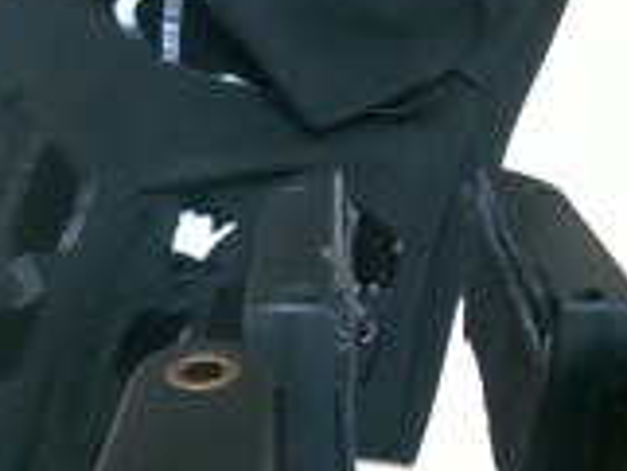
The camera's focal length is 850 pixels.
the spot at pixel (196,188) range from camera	14.2 cm
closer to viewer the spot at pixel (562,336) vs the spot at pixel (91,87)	the spot at pixel (562,336)
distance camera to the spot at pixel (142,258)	13.9 cm
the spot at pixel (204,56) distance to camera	14.2 cm
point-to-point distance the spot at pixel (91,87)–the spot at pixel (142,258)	2.9 cm
